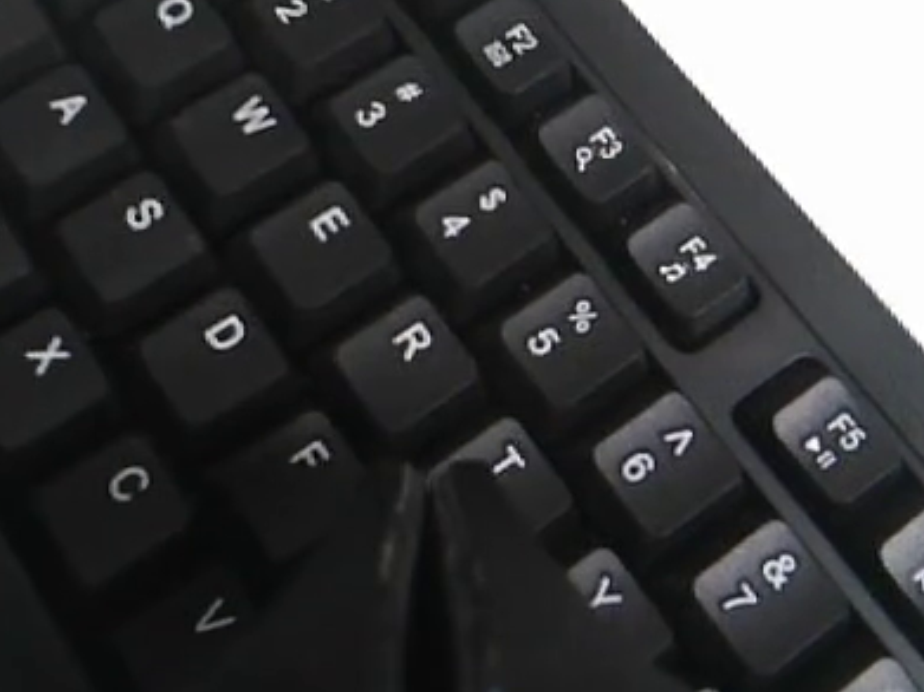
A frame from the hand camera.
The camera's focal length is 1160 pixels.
How far up or down in the gripper frame must the TCP shift to be aligned with the keyboard located at (199, 157), in centimeters? -> The keyboard located at (199, 157) is 4cm up.
I need to center on the keyboard located at (199, 157). Shift left or right? -> For the keyboard located at (199, 157), it's left.
Along the tool's pointing axis, how far past the tip is the keyboard located at (199, 157), in centimeters? -> Looks like 5cm.
